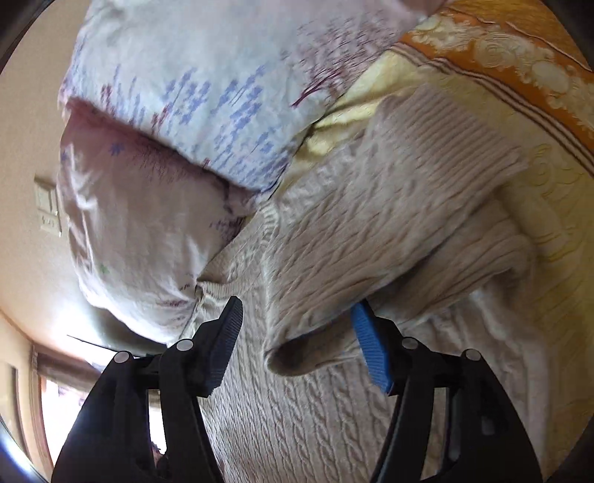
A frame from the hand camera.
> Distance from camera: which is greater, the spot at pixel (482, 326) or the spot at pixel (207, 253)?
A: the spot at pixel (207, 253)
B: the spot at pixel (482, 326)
A
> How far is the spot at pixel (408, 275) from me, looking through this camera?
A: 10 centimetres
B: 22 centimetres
A
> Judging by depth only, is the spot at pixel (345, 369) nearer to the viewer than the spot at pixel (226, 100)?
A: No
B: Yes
B
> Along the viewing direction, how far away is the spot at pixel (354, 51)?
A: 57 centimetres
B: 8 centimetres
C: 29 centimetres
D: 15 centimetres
D
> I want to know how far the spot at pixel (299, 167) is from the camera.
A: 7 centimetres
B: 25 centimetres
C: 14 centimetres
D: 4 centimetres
B
